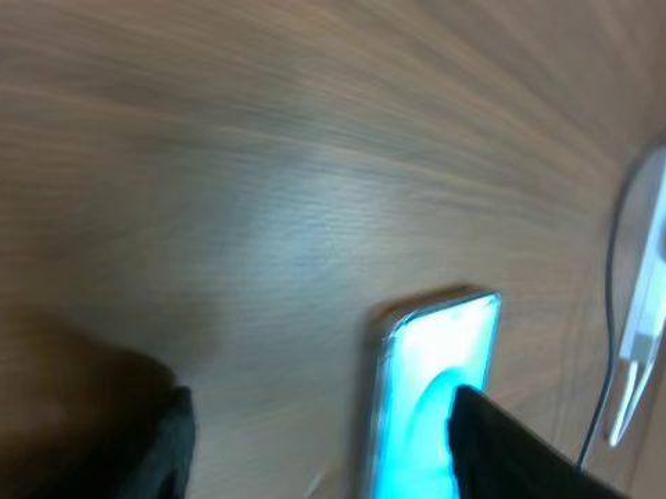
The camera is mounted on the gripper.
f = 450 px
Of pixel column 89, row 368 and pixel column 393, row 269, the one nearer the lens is pixel column 89, row 368.
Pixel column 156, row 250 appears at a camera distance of 0.087 m.
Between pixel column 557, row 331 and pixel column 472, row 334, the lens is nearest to pixel column 472, row 334.
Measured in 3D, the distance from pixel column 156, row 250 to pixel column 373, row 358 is 0.084 m.
